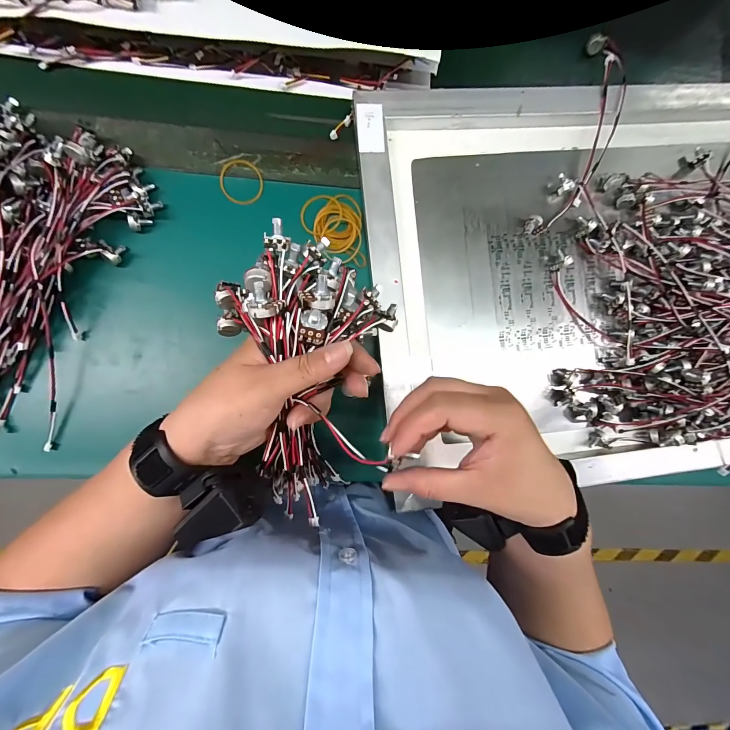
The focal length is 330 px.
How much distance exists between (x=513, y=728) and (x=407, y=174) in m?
0.415

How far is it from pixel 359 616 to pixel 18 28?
0.547 meters

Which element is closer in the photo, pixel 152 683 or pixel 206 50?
pixel 152 683

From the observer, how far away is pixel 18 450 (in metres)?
0.307

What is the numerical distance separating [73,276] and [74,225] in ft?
0.166

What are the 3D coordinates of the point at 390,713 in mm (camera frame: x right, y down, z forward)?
(12, 161, 152)

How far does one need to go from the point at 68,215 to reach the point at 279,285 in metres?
0.234

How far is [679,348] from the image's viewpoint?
33.3cm

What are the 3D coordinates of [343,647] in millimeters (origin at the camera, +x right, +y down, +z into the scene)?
(-11, 144, 167)

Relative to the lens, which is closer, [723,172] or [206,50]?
[206,50]

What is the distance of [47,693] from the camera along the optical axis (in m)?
0.153

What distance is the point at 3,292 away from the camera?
27.8 centimetres

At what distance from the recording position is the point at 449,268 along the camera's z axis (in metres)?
0.353

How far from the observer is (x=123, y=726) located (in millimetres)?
130

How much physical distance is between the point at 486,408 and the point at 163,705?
0.199m

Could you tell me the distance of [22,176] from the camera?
0.277m

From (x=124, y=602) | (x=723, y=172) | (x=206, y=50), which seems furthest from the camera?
(x=723, y=172)

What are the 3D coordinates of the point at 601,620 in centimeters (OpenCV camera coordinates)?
(19.6, 21.2, 27.2)

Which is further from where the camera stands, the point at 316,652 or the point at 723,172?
the point at 723,172

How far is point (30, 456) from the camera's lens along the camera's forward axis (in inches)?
12.09

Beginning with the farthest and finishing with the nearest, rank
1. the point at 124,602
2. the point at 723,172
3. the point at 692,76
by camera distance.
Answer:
the point at 692,76, the point at 723,172, the point at 124,602

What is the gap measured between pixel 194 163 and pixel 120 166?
64 millimetres

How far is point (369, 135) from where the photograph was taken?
12.82 inches
